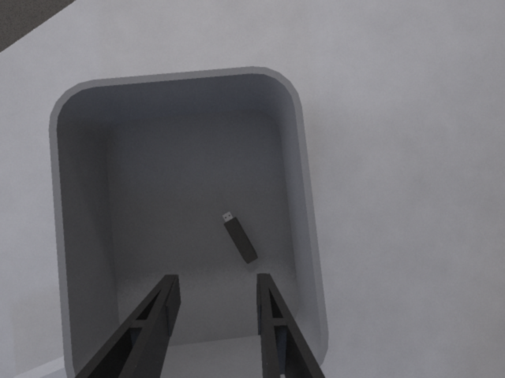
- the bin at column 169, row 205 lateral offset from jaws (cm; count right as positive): -5.7
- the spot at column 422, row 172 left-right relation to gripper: right
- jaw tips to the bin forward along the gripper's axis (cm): 16.0
